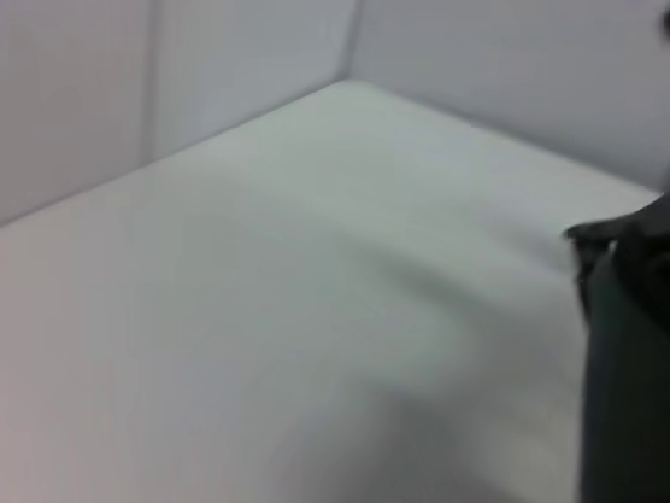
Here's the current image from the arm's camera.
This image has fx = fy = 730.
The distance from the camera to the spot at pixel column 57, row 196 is 52.7 cm.
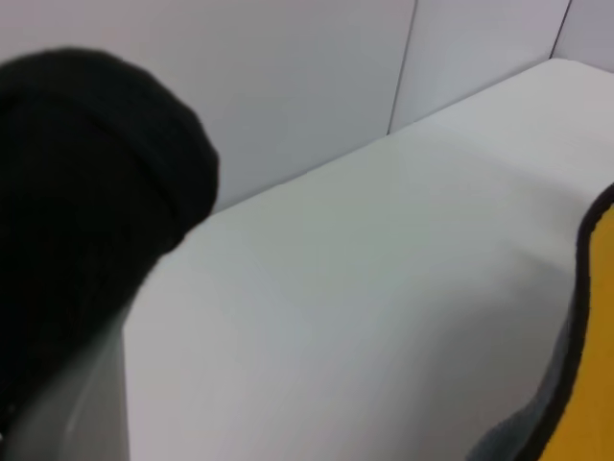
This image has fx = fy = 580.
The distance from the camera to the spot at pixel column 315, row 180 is 51.7 cm.
